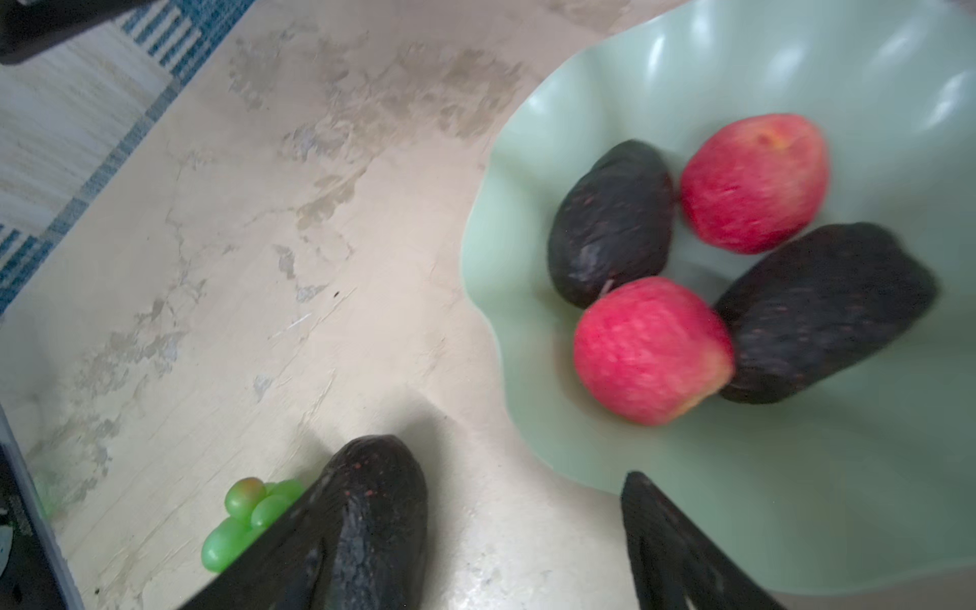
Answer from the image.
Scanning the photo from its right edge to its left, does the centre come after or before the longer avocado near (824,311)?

After

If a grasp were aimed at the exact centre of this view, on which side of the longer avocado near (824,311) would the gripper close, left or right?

Left

